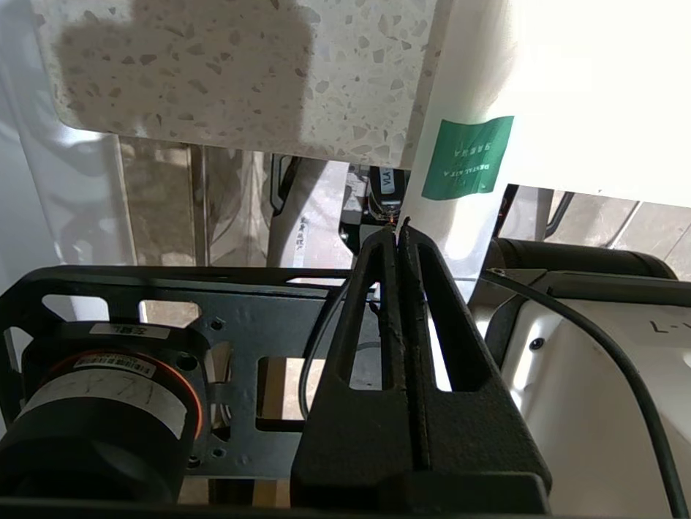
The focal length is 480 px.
Question: Depth to the surface at [74, 215], please. Give it in m.
Answer: 0.448 m

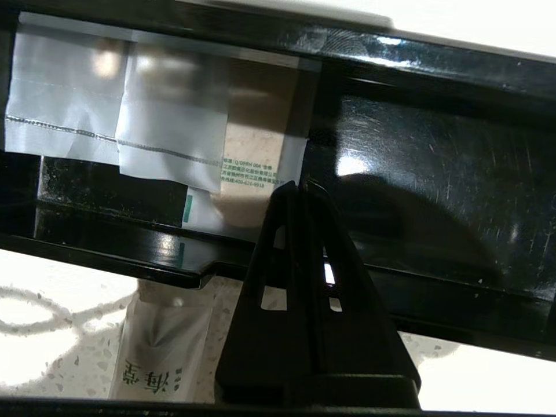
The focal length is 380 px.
Question: Depth to the surface at [483, 284], please. Give it in m.
Answer: 0.146 m

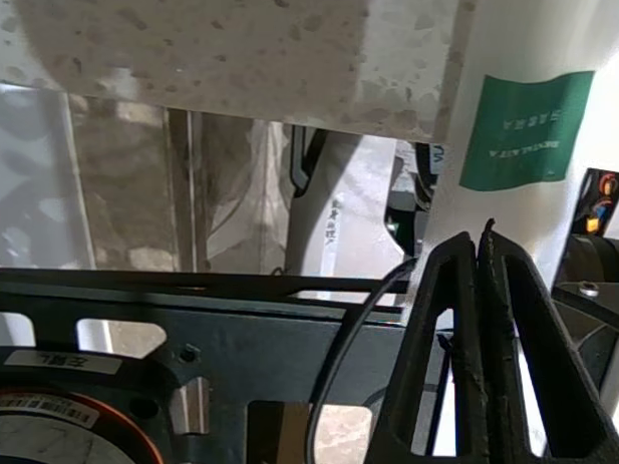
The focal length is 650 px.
Question: Depth to the bench at [203, 30], please. Give it in m.
Answer: 0.151 m

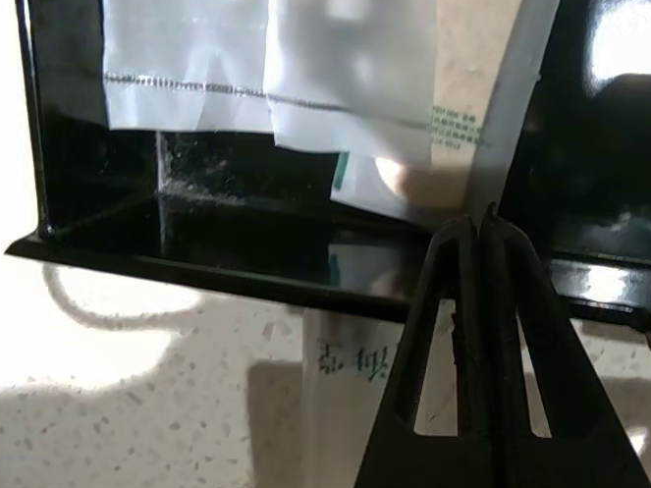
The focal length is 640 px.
Question: Depth to the surface at [67, 290], please. Give it in m.
Answer: 0.213 m

